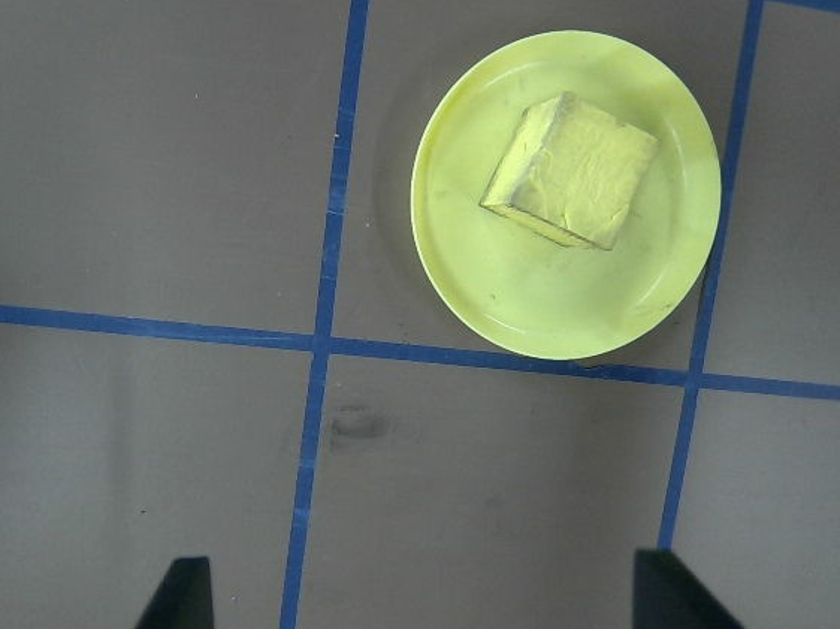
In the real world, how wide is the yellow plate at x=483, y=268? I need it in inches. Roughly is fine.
About 7 in
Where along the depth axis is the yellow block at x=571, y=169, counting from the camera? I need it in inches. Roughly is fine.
About 14 in
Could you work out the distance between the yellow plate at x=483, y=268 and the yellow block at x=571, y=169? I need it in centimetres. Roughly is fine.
About 8 cm
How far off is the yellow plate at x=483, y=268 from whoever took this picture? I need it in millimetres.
About 406 mm
